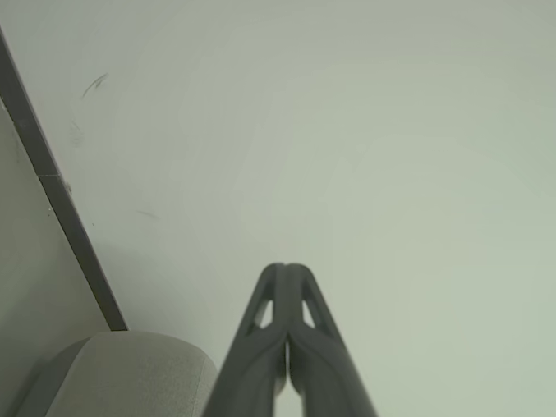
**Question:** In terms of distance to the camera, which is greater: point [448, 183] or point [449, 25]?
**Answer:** point [448, 183]

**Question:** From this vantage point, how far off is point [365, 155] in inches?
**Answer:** approx. 31.7 inches

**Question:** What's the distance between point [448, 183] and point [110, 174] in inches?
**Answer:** approx. 27.3 inches

